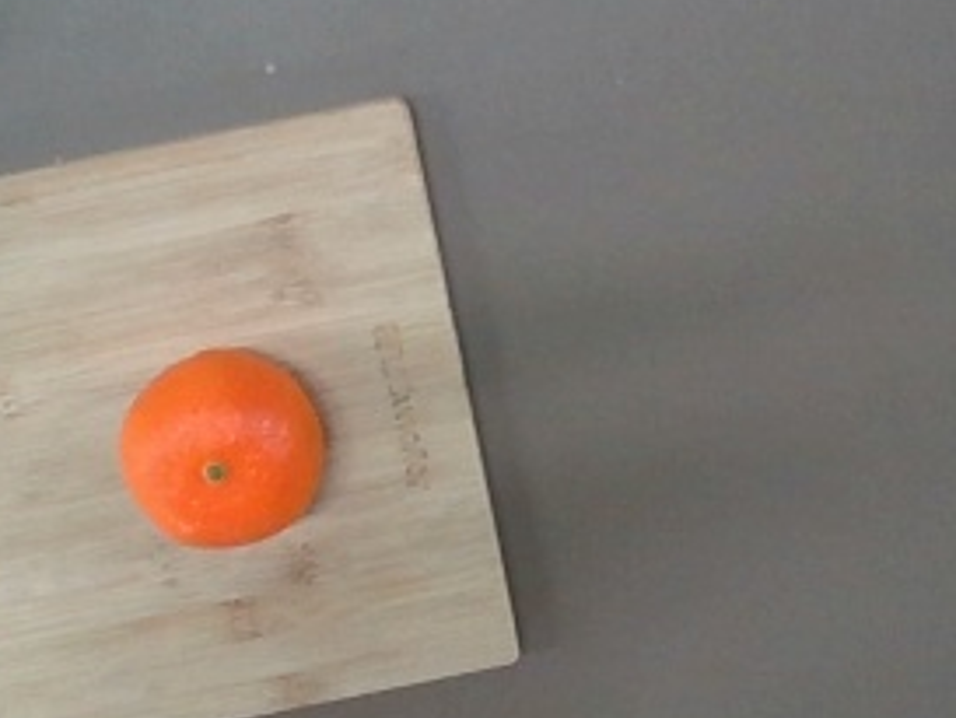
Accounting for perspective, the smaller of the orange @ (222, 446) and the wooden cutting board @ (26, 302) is the orange.
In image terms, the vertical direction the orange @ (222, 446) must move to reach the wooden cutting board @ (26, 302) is up.
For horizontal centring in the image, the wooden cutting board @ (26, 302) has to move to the right.
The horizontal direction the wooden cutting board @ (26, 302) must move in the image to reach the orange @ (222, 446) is right.
